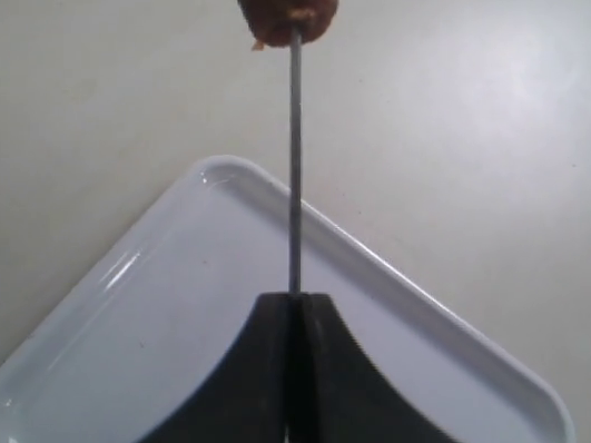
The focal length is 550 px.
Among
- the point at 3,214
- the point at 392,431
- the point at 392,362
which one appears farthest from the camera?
the point at 392,362

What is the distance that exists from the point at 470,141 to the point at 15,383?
318 mm

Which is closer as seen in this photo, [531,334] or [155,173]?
[155,173]

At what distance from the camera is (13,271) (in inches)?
10.59

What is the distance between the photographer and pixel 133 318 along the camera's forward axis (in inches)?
10.84

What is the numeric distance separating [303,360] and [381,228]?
9.84 inches

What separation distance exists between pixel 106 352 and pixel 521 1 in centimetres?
44.4

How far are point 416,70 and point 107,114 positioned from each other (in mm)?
227

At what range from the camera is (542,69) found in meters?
0.452

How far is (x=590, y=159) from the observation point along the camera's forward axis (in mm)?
426

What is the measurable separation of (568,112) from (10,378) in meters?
0.424

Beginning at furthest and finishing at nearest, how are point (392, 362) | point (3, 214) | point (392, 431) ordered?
point (392, 362) → point (3, 214) → point (392, 431)

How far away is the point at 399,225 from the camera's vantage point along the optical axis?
0.348m

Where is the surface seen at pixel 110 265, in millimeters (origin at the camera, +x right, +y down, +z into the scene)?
(-93, 22, 278)

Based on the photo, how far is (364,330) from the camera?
31.0cm

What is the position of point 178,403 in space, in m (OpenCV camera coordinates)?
(-0.055, 0.086, 0.267)

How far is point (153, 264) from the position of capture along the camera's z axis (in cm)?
28.9

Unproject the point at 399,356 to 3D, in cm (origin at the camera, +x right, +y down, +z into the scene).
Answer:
(5.7, 7.5, 31.0)

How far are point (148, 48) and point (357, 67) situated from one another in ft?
0.483

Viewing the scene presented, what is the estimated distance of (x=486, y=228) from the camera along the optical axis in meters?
0.368

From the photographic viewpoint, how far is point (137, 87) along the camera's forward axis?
33.0 centimetres

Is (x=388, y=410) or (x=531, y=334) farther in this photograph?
(x=531, y=334)

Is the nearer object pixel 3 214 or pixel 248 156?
pixel 3 214
